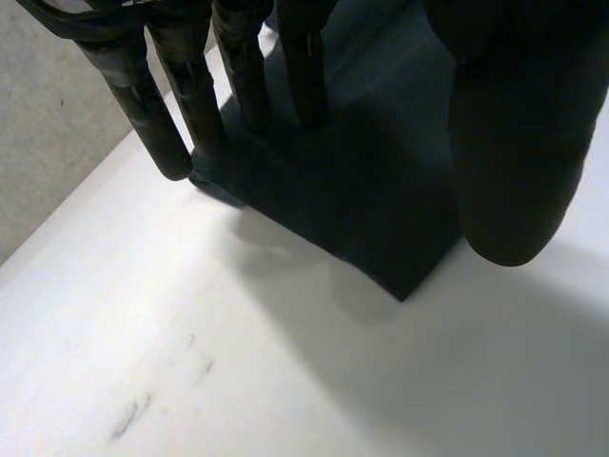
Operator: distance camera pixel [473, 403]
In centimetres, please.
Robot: 11.9 cm
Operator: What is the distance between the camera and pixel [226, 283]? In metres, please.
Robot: 0.214 m
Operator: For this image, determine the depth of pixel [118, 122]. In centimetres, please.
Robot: 63.8 cm
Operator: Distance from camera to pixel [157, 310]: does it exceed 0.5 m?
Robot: no
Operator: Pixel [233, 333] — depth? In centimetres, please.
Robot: 18.7 cm
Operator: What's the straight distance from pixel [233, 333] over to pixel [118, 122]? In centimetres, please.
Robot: 58.5 cm
